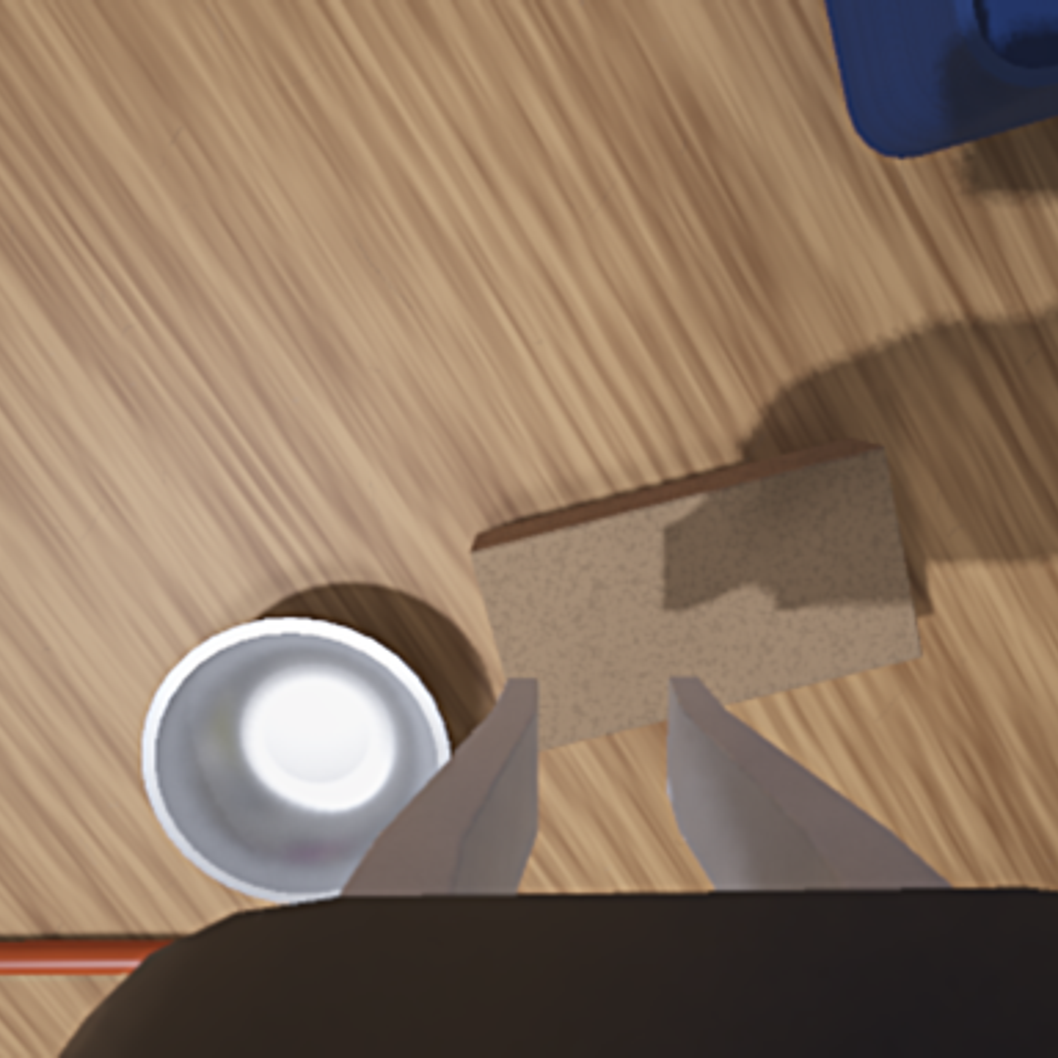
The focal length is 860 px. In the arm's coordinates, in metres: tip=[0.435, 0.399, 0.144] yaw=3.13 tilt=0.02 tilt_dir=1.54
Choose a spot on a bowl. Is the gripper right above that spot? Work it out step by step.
Bowl: pixel (287, 753)
Going straight down, the gripper lands at: (584, 616)
Error right in the picture ≈ -0.089 m
Error up in the picture ≈ -0.049 m
Picture right, in the arm's axes = (cos(yaw), sin(yaw)) = (cos(3.13), sin(3.13)) = (-1.000, 0.012)
Picture up, in the arm's axes = (-sin(yaw), cos(yaw)) = (-0.012, -1.000)
Move = error right × picture right + error up × picture up = -0.089 × (-1.000, 0.012) + (-0.049) × (-0.012, -1.000) = (0.090, 0.048) m
Goal = tip + move = (0.435, 0.399) + (0.090, 0.048) = (0.525, 0.447) m
Length of the move = √(0.090² + 0.048²) = 0.102 m
Lined up (within 0.02 m)? 0.102 ≥ 0.02, so no
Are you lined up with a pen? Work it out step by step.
Pen: pixel (6, 957)
Going straight down, the gripper lands at: (584, 616)
Error right in the picture ≈ -0.180 m
Error up in the picture ≈ -0.114 m
Picture right, in the arm's axes = (cos(yaw), sin(yaw)) = (cos(3.13), sin(3.13)) = (-1.000, 0.012)
Picture up, in the arm's axes = (-sin(yaw), cos(yaw)) = (-0.012, -1.000)
Move = error right × picture right + error up × picture up = -0.180 × (-1.000, 0.012) + (-0.114) × (-0.012, -1.000) = (0.181, 0.112) m
Goal = tip + move = (0.435, 0.399) + (0.181, 0.112) = (0.616, 0.511) m
Length of the move = √(0.181² + 0.112²) = 0.213 m
Lined up (within 0.02 m)? 0.213 ≥ 0.02, so no
